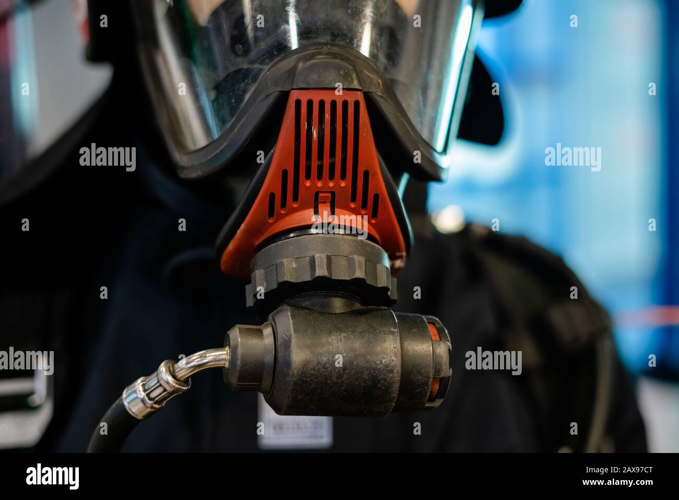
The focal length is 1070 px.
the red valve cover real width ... 90 mm
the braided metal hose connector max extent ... 50 mm
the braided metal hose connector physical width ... 14 mm
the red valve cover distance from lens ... 455 mm
